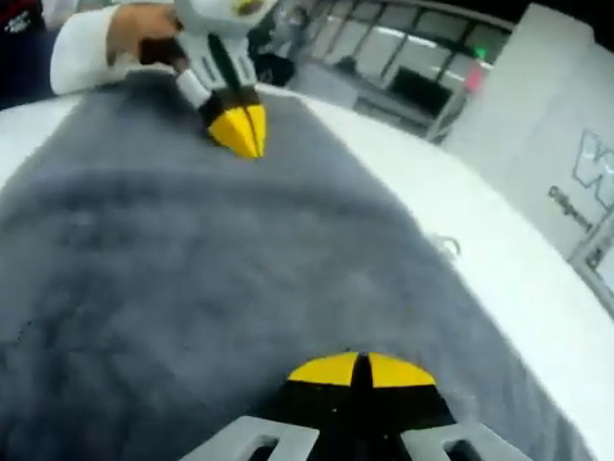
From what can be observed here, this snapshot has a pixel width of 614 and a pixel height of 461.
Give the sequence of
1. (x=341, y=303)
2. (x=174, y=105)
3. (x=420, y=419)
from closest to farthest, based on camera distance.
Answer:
1. (x=420, y=419)
2. (x=341, y=303)
3. (x=174, y=105)

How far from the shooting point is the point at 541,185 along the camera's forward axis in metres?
1.893

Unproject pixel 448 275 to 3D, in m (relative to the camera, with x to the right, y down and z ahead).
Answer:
(0.117, 0.038, 0.203)

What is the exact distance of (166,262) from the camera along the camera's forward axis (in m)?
0.118

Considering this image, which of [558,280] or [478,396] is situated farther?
[558,280]

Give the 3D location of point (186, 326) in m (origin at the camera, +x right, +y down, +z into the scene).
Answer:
(-0.048, 0.036, 0.094)

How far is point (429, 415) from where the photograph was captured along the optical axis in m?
0.063

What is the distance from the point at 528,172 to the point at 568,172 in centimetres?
44.5

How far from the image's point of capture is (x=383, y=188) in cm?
28.6

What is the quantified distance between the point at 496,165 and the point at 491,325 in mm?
2779

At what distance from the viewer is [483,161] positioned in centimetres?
230.7

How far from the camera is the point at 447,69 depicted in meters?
2.913

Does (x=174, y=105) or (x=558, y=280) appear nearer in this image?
(x=174, y=105)

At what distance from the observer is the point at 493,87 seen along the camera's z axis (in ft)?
6.582

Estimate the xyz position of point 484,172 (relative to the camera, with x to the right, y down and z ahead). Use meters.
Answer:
(1.805, -0.610, 2.325)

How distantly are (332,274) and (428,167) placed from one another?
453 mm

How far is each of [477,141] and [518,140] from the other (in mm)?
456

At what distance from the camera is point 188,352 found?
8.6 cm

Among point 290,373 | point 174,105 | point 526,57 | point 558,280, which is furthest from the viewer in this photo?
point 526,57

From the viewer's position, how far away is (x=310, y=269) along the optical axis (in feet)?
0.495

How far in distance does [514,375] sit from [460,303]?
75 mm

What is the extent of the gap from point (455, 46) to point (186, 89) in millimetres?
4106

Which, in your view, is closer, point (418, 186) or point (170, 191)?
point (170, 191)
